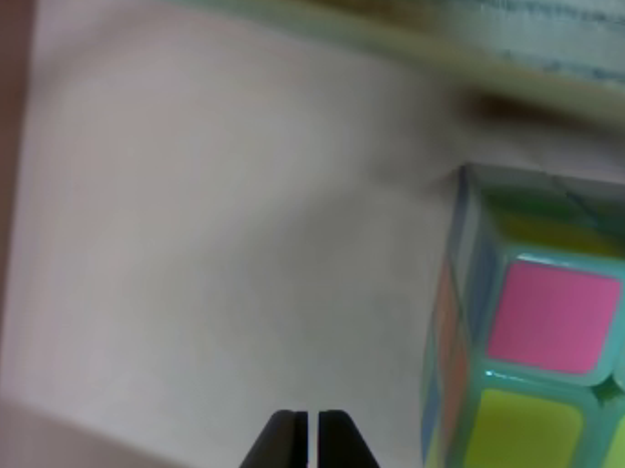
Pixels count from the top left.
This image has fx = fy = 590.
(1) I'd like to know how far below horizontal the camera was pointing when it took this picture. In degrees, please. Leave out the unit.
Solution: 70
